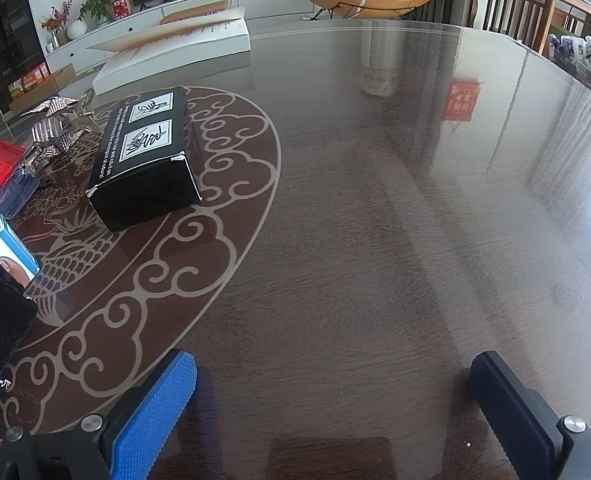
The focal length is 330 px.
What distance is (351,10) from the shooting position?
152.2 cm

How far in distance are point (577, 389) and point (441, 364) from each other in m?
0.067

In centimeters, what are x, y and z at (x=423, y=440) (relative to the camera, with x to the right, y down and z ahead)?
(4.2, 6.8, 8.8)

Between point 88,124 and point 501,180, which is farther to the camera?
point 88,124

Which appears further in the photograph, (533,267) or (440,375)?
(533,267)

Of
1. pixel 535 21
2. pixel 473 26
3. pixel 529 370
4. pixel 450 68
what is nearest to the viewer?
pixel 529 370

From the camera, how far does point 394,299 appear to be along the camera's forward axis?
125 mm

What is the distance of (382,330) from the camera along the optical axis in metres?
0.117

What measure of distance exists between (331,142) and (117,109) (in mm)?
156

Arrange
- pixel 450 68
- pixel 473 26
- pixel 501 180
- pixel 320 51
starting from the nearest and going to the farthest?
1. pixel 501 180
2. pixel 450 68
3. pixel 320 51
4. pixel 473 26

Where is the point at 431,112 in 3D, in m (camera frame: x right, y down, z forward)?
(0.101, -0.099, 0.219)

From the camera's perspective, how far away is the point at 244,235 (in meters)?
0.153

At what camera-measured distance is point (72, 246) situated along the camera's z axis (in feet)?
0.531

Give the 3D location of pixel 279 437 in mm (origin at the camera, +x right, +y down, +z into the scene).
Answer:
(-7, 66, 95)

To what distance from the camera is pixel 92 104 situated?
310 mm

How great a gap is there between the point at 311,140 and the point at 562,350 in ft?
0.596

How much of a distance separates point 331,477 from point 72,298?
146 millimetres

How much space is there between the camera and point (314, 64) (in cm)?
29.1

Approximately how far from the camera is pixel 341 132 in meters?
0.203

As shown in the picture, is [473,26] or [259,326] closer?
[259,326]

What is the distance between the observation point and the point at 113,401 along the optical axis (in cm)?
10.5

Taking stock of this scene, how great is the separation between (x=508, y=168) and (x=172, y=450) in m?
0.234

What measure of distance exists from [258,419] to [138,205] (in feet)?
0.395
